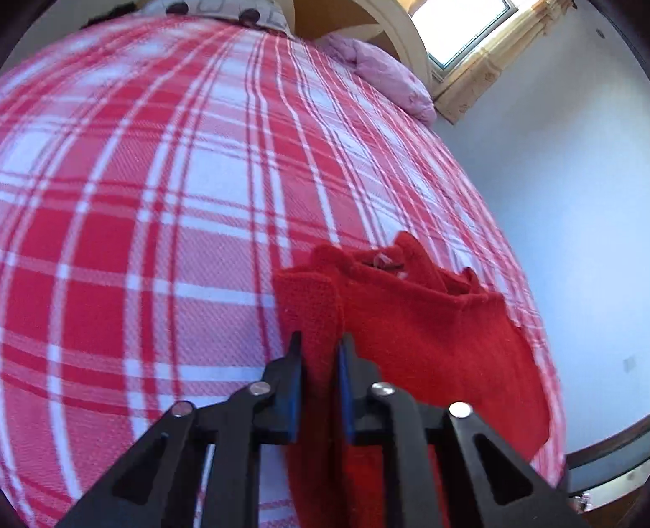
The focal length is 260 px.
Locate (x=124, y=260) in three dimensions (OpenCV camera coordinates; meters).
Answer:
(-0.097, -0.003, 0.096)

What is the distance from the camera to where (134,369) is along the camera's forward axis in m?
0.08

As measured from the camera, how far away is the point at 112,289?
0.09 metres

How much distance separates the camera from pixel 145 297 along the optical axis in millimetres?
95

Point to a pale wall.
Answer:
(579, 200)

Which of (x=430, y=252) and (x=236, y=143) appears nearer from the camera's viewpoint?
(x=236, y=143)

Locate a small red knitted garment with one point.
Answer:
(437,325)

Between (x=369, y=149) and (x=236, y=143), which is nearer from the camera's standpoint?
(x=236, y=143)

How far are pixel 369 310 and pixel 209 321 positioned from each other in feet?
0.29

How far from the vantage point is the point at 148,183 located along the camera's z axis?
0.12 meters

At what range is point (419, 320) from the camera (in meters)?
0.17

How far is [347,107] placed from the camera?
1.433 ft

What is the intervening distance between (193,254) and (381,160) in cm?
31.7

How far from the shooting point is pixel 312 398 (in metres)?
0.10

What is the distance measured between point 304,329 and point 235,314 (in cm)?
3.5

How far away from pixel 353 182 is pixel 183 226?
0.17 m

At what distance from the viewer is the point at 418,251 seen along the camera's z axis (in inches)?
8.34

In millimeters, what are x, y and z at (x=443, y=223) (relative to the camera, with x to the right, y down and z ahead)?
(182, -63, 360)

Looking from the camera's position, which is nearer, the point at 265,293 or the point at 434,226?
the point at 265,293
